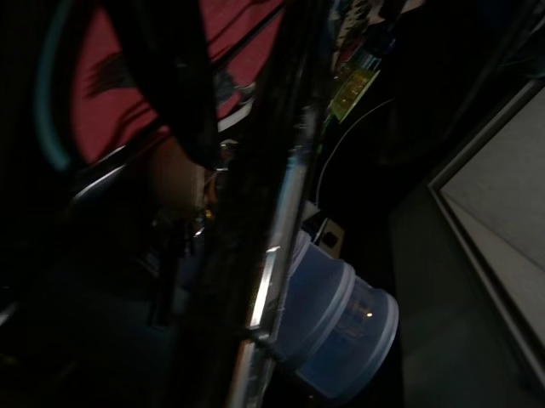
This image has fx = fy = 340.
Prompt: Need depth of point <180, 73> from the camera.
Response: 7.4 cm

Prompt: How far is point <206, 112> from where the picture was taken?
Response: 8.6 cm

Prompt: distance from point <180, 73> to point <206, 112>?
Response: 1.3 cm

